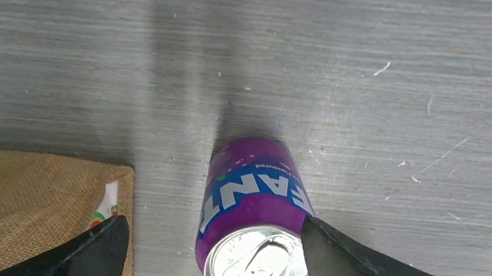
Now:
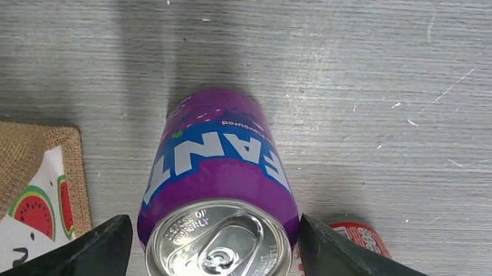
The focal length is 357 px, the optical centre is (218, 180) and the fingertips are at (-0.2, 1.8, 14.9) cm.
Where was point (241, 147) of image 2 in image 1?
[272, 184]
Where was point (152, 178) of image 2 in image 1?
[205, 212]
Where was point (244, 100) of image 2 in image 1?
[273, 146]
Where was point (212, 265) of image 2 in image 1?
out of view
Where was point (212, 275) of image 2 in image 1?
out of view
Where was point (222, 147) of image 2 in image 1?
[257, 186]
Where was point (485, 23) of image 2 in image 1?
[474, 104]
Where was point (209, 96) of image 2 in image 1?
[244, 144]
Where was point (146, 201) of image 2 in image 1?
[200, 231]
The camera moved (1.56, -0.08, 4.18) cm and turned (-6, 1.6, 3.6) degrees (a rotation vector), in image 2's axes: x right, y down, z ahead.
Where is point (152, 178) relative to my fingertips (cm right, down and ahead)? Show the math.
Same point in image 1: (205, 212)
Lens distortion: small
Corrected for the turn = (205, 212) rotated by (6, -1.6, -3.6) degrees = (196, 176)
Parallax in x = 196 - 152 = 44 px
Pixels from centre = 196 - 218 = -22 px
Depth = (focal length · move right - pixels from centre · move ahead) / parallax = (357 · 1.56 - (-22) · 4.18) / 44 = (556.92 - (-91.96)) / 44 = 648.88 / 44 = 14.7 cm
Right of the camera = (x - centre x) · depth / focal length = (152 - 218) · 14.7 / 357 = -2.7 cm
Down from the camera = (y - centre y) · depth / focal length = (178 - 180) · 14.7 / 357 = -0.1 cm
From the fingertips = (right, down, depth) - fingertips = (-2.7, -0.1, 14.7) - (-0.2, 1.8, 14.9) = (-2.5, -1.9, -0.2) cm
Is that point where the fingertips would close? maybe
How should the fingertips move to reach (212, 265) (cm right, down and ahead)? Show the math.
Same point in image 1: out of view, so can't triangulate
Depth by eye ≈ 13.2 cm
Right of the camera = (x - centre x) · depth / focal length = (212 - 218) · 13.2 / 357 = -0.2 cm
Down from the camera = (y - centre y) · depth / focal length = (265 - 180) · 13.2 / 357 = 3.1 cm
From the fingertips = (right, down, depth) - fingertips = (-0.2, 3.1, 13.2) - (-0.2, 1.8, 14.9) = (0.0, 1.3, -1.7) cm
Is that point where the fingertips would close? yes
